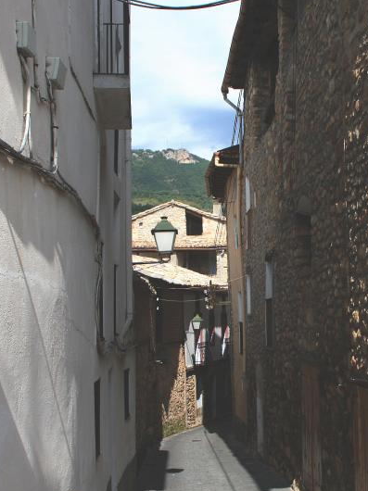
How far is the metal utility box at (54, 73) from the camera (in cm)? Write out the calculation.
Edge pixels: (56, 56), (55, 89)
Physical size ≈ 20.9 cm
Size in pixels = √((56 - 55)² + (89 - 56)²) = 33 px
Focal length ≈ 710 px
Distance from the camera = focal length · physical size / size in pixels = 710 · 20.9 / 33 = 449.7 cm
